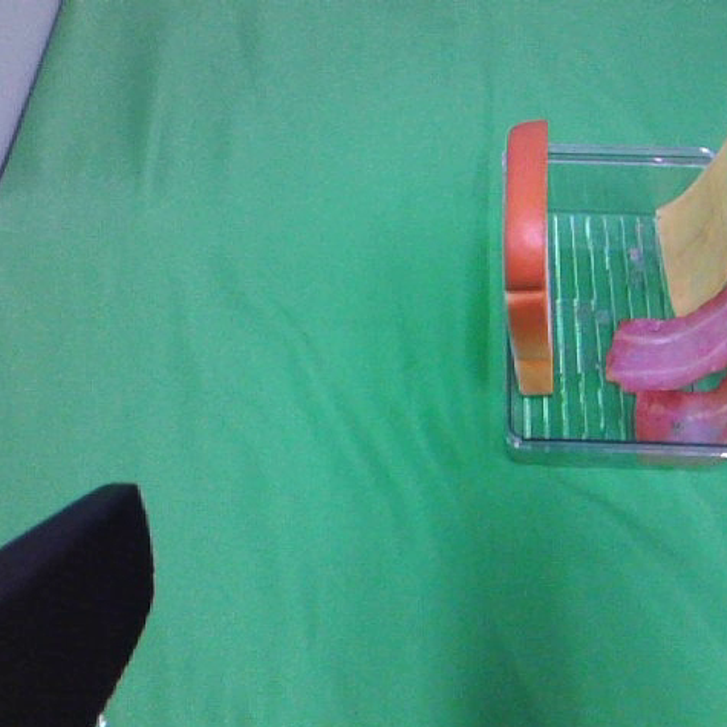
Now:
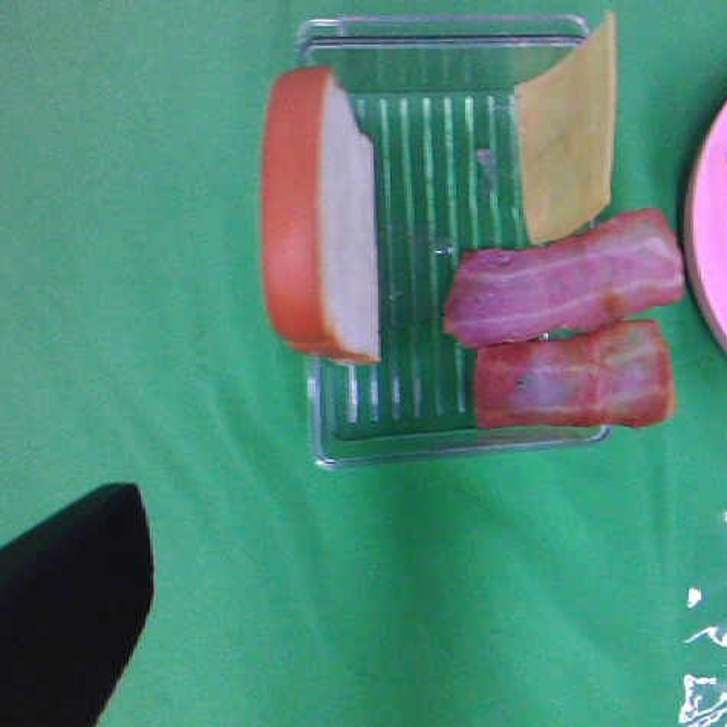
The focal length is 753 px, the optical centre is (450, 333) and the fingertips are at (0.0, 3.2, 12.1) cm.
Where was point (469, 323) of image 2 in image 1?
[627, 373]
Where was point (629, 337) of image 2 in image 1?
out of view
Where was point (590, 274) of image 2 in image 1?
out of view
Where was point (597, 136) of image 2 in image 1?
out of view
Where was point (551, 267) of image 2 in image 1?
[698, 326]
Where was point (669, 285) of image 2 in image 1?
out of view
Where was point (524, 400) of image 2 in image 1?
[680, 439]
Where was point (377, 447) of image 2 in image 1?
[553, 446]
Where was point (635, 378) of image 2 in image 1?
out of view
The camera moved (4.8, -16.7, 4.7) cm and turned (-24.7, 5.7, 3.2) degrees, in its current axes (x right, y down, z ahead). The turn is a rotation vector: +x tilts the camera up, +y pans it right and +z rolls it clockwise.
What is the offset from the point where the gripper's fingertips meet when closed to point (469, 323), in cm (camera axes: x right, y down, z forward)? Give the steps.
In image 1: (627, 373)
Lens distortion: small
Without the rotation = (627, 373) rotated by (24.7, -5.7, -3.2) degrees = (551, 28)
Shift in y = 28 - 323 = -295 px
Pixels from centre = 28 - 333 = -305 px
Depth = (focal length · move down - pixels from centre · move ahead) / shift = (753 · (-16.7) - (-305) · 4.7) / (-295) = (-12575.1 - (-1433.5)) / (-295) = -11141.6 / (-295) = 37.8 cm
Right of the camera = (x - centre x) · depth / focal length = (469 - 450) · 37.8 / 753 = 1.0 cm
Down from the camera = (y - centre y) · depth / focal length = (323 - 333) · 37.8 / 753 = -0.5 cm
From the fingertips = (right, down, depth) - fingertips = (1.0, -0.5, 37.8) - (0.0, 3.2, 12.1) = (1.0, -3.7, 25.7) cm
Between the fingers? no
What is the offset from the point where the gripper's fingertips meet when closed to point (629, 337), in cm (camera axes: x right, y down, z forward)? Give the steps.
In image 1: out of view, so can't triangulate
Estimated depth ≈ 31.7 cm
Right of the camera = (x - centre x) · depth / focal length = (629 - 450) · 31.7 / 753 = 7.5 cm
Down from the camera = (y - centre y) · depth / focal length = (337 - 333) · 31.7 / 753 = 0.2 cm
From the fingertips = (right, down, depth) - fingertips = (7.5, 0.2, 31.7) - (0.0, 3.2, 12.1) = (7.5, -3.0, 19.6) cm
Between the fingers? no
